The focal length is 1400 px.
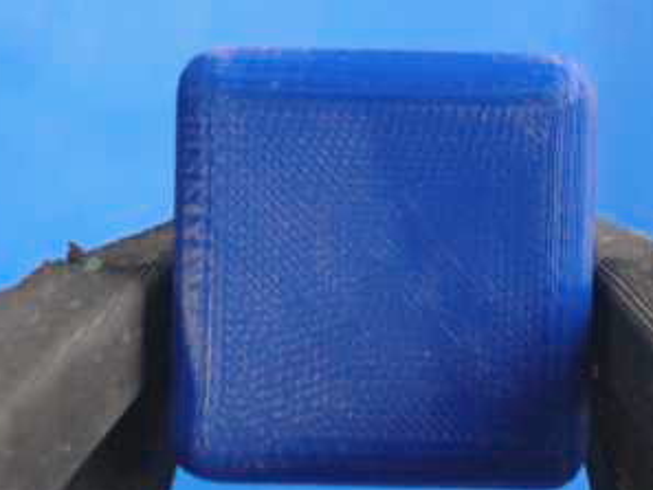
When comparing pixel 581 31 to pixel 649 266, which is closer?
pixel 649 266

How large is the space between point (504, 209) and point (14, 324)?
4.6 centimetres

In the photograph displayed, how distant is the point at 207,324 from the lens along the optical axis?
0.133 m

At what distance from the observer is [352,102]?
13.2 centimetres

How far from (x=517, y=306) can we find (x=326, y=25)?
1.136 ft

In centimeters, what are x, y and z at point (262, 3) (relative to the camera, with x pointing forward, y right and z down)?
(47.0, -2.1, -8.2)

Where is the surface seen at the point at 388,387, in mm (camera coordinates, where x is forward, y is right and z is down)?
(132, 6, 13)

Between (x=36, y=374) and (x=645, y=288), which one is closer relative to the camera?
(x=36, y=374)

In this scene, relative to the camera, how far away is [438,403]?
13.2cm

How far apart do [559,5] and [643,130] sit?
0.053m

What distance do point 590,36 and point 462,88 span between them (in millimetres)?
352

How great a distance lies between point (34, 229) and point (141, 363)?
1.038 feet

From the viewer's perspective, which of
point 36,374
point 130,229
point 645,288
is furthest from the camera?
point 130,229

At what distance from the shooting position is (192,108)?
0.435 feet

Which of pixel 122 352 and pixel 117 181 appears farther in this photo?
pixel 117 181

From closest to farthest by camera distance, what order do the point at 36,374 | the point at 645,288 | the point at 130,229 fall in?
the point at 36,374
the point at 645,288
the point at 130,229

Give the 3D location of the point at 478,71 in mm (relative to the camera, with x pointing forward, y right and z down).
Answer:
(132, 14, -16)

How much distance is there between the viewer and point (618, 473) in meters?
0.136

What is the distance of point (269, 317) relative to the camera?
13.2 cm

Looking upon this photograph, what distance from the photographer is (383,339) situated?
0.132 metres

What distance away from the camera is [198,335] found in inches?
5.22

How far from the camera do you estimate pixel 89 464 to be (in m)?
0.134
